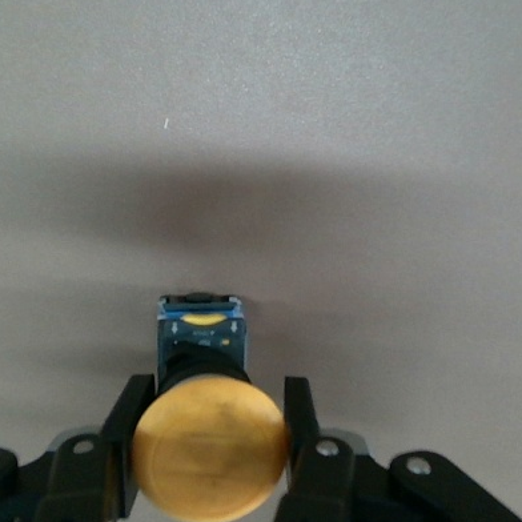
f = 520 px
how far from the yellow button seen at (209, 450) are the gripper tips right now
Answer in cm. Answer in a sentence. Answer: The distance separating the yellow button seen at (209, 450) from the fingertips is 3.8 cm.
